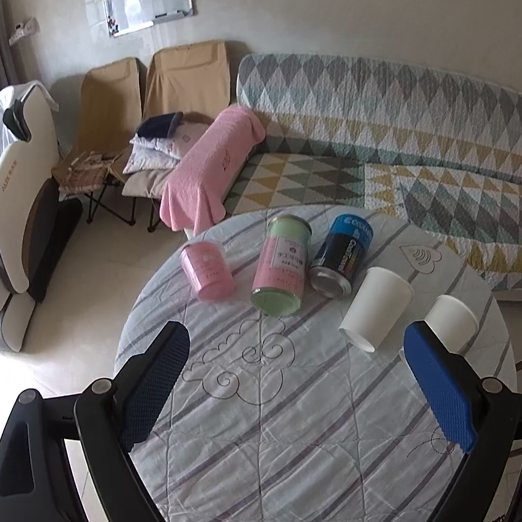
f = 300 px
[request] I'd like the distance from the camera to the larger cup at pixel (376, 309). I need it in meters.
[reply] 0.337 meters
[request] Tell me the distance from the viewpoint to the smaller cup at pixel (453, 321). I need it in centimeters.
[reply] 30.8 centimeters
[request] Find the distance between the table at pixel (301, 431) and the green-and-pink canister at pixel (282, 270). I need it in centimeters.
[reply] 19.9 centimeters
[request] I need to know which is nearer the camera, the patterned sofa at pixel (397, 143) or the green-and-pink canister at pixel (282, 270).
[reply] the green-and-pink canister
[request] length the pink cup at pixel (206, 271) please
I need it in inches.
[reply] 3.6 inches
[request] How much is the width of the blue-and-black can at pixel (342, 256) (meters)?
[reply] 0.061 meters
